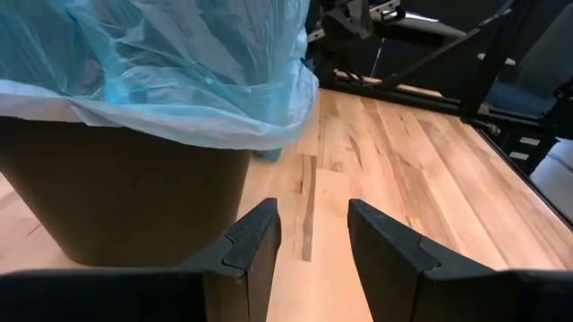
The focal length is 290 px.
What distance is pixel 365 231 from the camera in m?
0.086

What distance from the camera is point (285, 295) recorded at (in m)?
0.247

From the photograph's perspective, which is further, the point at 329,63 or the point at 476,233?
the point at 329,63

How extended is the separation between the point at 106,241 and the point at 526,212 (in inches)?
20.73

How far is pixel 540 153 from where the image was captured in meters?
0.748

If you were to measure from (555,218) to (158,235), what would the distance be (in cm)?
52.9

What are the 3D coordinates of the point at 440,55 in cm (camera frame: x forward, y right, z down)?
(65.8, 34.8, -24.9)

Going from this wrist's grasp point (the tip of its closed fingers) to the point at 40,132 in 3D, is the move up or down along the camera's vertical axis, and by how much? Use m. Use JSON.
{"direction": "up", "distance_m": 0.035}

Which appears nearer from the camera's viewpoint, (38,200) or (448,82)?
(38,200)

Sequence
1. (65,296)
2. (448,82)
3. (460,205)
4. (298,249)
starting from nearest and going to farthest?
(65,296) → (298,249) → (460,205) → (448,82)

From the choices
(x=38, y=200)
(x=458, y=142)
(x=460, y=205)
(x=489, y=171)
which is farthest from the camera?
(x=458, y=142)

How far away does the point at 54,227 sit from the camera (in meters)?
0.203

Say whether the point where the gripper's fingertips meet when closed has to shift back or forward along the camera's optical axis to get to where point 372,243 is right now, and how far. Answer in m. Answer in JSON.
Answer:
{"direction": "back", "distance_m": 0.028}

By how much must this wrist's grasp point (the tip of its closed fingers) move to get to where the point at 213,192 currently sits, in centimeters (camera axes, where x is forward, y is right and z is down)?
(9.3, -6.3, 0.1)

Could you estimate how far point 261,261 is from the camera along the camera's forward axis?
76mm

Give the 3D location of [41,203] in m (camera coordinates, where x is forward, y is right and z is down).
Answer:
(0.183, -0.157, 0.025)

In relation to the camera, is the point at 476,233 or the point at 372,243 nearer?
the point at 372,243

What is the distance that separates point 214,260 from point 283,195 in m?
0.292

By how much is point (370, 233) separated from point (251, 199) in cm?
26.4

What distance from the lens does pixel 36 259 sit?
23.3 centimetres

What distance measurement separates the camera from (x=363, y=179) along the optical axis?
0.415m

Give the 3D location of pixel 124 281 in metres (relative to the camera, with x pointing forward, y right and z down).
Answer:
(0.035, -0.020, 0.014)

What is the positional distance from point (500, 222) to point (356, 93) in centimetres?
42.1

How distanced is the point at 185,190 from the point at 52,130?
78 millimetres

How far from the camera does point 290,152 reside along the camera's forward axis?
436 mm

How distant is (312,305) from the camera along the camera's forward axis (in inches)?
9.64

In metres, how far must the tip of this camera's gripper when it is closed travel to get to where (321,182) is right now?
0.283
